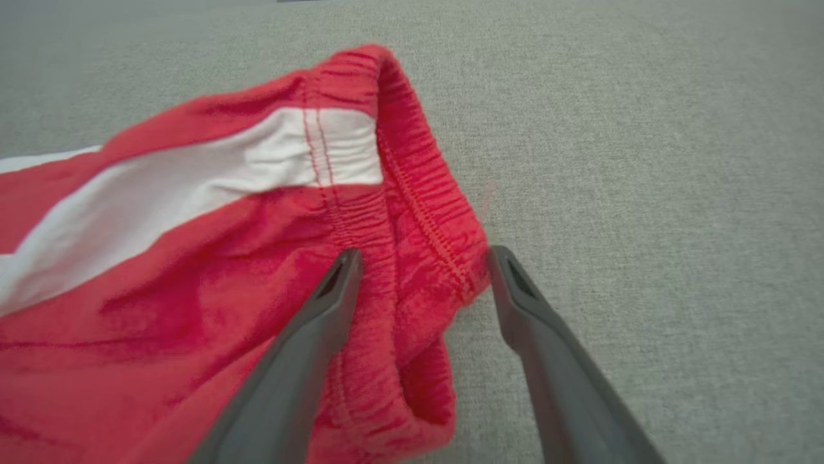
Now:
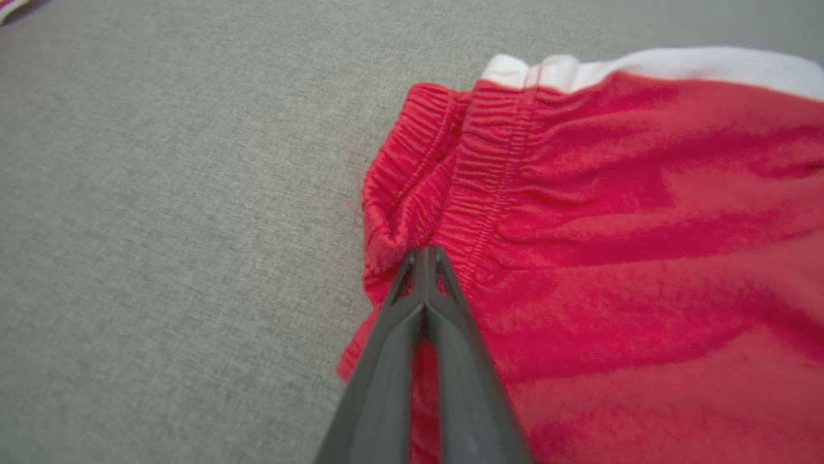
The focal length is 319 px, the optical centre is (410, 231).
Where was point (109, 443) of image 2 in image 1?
out of view
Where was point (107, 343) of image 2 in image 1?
out of view
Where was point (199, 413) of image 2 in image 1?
out of view
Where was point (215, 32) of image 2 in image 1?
out of view
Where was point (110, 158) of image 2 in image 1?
out of view
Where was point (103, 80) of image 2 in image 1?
out of view
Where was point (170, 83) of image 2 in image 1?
out of view
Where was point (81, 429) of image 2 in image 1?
out of view
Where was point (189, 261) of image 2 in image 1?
out of view
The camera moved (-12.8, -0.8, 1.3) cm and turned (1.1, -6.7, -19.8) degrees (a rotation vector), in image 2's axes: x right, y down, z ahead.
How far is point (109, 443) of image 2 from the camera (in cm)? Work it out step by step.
Match in image 1: out of view, so can't triangulate
Depth: about 9.9 cm
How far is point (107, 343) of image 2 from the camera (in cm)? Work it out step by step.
Match in image 1: out of view, so can't triangulate
Depth: about 11.1 cm
